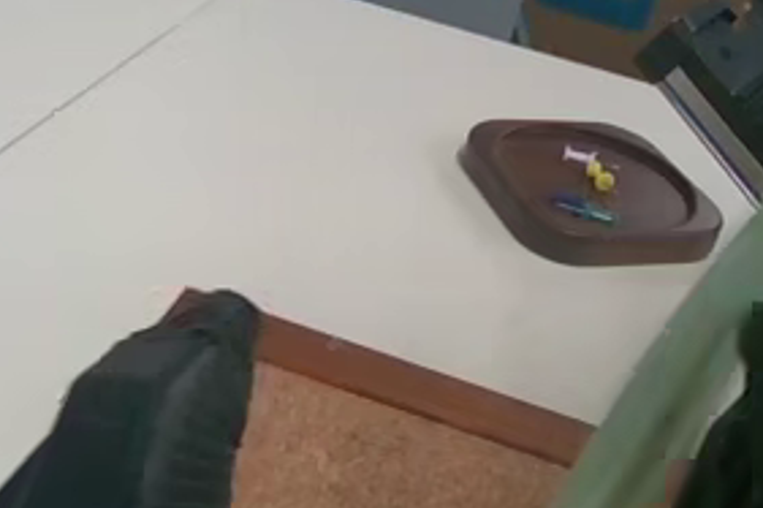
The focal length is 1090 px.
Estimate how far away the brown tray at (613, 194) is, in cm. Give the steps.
True size ≈ 9.3 cm
Edge pixels: (480, 190), (708, 198)
Size in the image = √((708 - 480)² + (198 - 190)²) = 228 px
Depth = focal length · true size / size in the image = 1090 · 9.3 / 228 = 44.5 cm
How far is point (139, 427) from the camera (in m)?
0.073
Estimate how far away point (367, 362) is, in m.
0.308
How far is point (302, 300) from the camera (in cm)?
35.0
